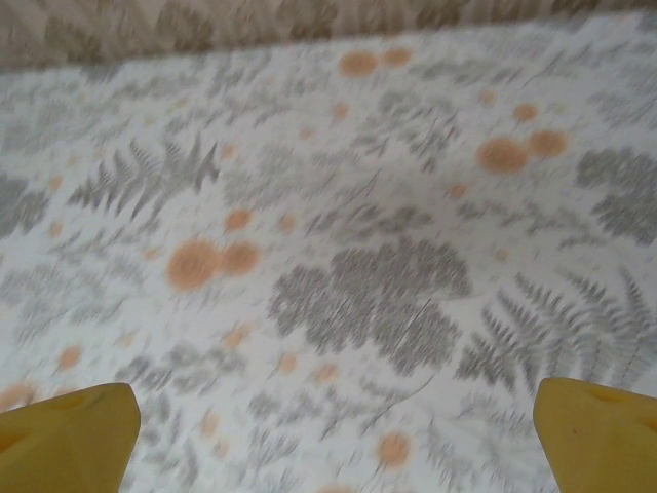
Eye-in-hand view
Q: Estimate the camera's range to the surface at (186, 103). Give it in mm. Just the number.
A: 434
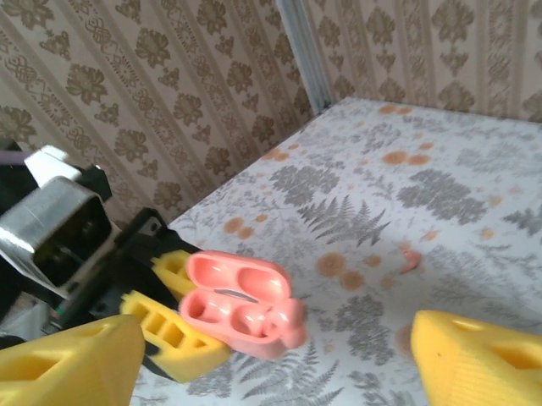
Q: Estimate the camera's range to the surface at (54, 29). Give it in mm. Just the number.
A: 546
